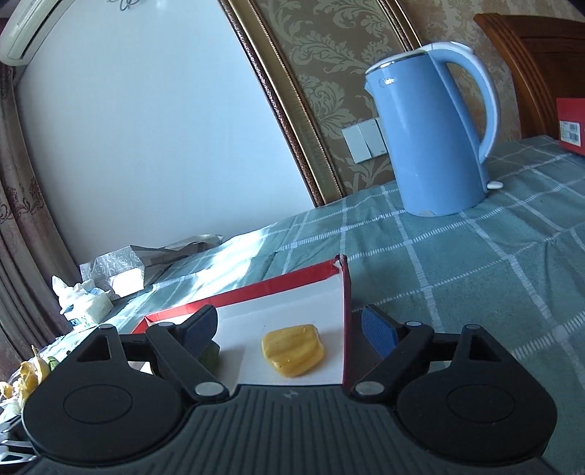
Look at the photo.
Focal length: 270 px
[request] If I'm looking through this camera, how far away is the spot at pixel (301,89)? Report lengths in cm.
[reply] Somewhere near 57.7 centimetres.
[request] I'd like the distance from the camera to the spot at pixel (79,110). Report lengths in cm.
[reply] I'd estimate 76.8 centimetres.
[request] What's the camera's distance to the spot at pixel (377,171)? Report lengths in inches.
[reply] The spot at pixel (377,171) sits about 24.7 inches away.
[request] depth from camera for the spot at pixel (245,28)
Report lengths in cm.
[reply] 51.8 centimetres or so.
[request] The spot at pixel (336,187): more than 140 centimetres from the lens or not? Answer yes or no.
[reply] no
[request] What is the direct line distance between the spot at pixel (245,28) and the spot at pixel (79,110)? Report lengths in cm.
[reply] Looks like 79.1 centimetres.
